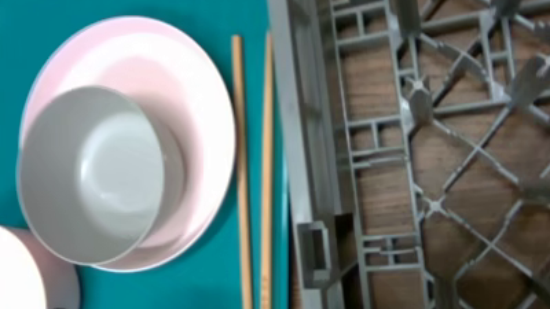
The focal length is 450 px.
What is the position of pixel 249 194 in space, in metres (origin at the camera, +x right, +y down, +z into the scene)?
(-0.018, 0.028, 0.312)

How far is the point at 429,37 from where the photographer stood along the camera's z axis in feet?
0.909

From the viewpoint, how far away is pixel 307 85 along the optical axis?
8.67 inches

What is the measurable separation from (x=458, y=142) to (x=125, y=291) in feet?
0.866

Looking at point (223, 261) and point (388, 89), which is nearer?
point (388, 89)

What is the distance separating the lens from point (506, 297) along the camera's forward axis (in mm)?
255

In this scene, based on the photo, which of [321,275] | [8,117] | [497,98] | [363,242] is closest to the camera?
[321,275]

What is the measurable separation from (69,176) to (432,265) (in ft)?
0.885

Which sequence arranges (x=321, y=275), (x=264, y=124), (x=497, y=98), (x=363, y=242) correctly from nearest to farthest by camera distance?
(x=321, y=275) < (x=497, y=98) < (x=363, y=242) < (x=264, y=124)

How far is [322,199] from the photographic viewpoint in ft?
0.702

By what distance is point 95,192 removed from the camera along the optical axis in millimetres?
347

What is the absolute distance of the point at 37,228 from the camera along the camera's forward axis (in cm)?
31.1

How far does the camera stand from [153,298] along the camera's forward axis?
33.4cm

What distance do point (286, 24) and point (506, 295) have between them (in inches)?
7.88

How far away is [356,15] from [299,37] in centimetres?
7.9

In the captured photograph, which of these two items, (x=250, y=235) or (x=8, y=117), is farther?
(x=8, y=117)

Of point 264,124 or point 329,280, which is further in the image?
point 264,124

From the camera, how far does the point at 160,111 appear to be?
0.334 metres

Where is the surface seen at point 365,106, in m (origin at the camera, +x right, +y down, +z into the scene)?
(0.059, -0.031, 0.291)

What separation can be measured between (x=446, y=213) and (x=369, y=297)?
0.230 feet

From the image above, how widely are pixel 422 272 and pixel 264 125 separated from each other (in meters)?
0.139

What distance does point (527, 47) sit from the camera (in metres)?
0.256

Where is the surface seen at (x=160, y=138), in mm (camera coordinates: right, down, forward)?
(-73, -10, 287)
